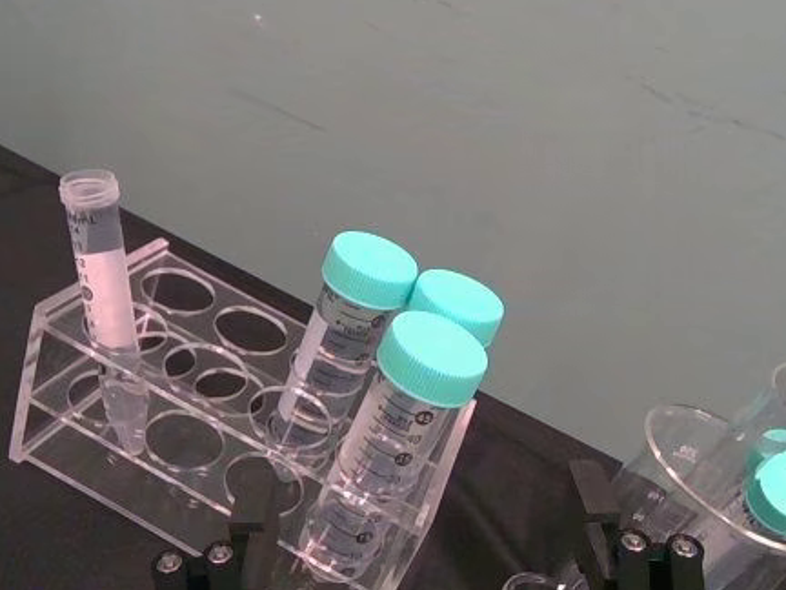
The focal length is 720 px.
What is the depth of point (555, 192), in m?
0.73
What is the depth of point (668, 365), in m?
0.76
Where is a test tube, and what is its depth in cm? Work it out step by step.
Position in the image: (88, 192)
Edge pixels: (86, 315), (131, 309)
Size in pixels = √((131 - 86)² + (315 - 309)²) = 45 px
Actual size ≈ 1.5 cm
Depth = focal length × actual size / size in pixels = 720 × 1.5 / 45 = 24.0 cm
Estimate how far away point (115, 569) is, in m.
0.26
